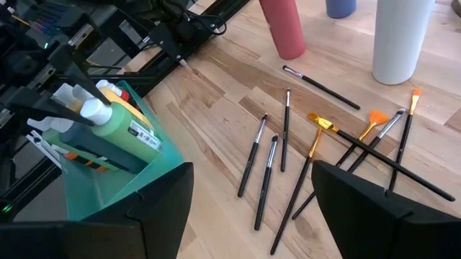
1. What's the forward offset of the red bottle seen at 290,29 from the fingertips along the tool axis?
11.8 inches.
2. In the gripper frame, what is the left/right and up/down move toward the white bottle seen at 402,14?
Right: 6.1 inches, then up: 3.2 inches.
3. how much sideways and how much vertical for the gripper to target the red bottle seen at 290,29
Right: 3.0 inches, then up: 2.9 inches.
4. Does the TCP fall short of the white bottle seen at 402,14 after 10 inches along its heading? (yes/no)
No.
